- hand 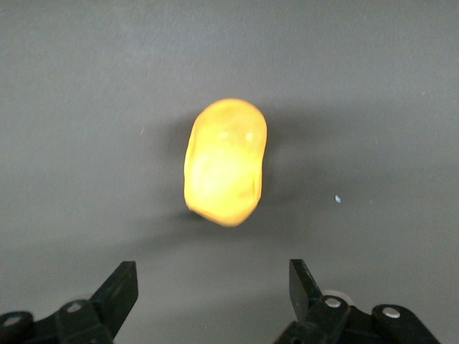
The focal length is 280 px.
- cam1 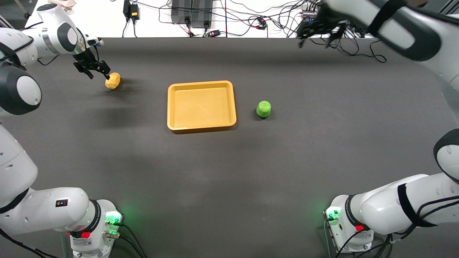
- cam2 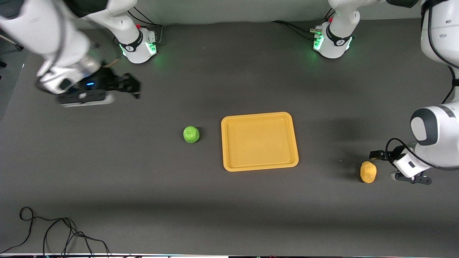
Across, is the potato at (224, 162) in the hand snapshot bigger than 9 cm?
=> no
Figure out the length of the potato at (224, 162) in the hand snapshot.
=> 8.9 cm
